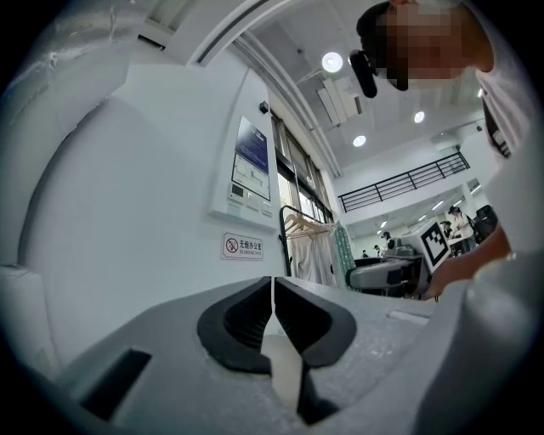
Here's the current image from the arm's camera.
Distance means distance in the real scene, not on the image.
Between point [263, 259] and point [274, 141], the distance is 8.4 ft.
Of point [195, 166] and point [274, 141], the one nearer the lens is point [195, 166].
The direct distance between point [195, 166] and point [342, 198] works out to 19.6 ft.
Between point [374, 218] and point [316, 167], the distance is 10.7 ft.
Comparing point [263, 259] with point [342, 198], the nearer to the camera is point [263, 259].
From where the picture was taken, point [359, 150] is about 15.0 ft away.
